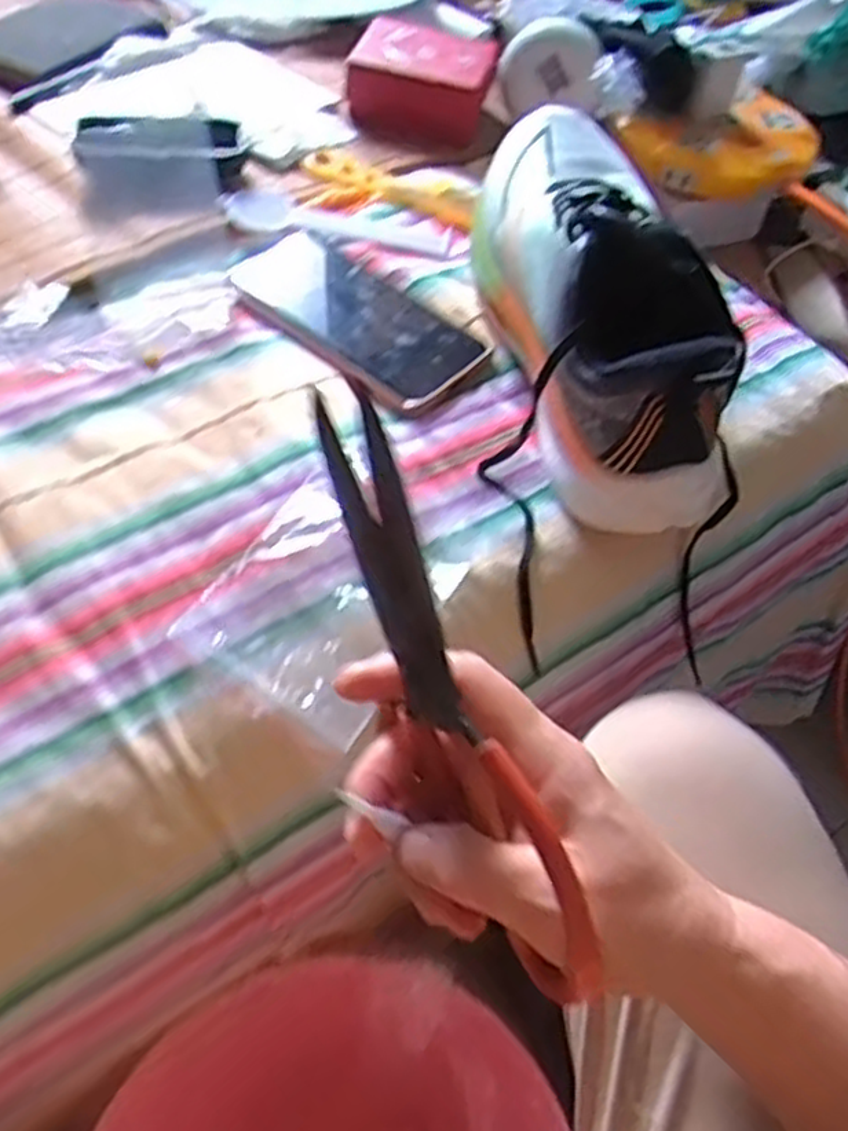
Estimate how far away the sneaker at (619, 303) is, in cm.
52.5
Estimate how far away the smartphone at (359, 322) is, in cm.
57.5
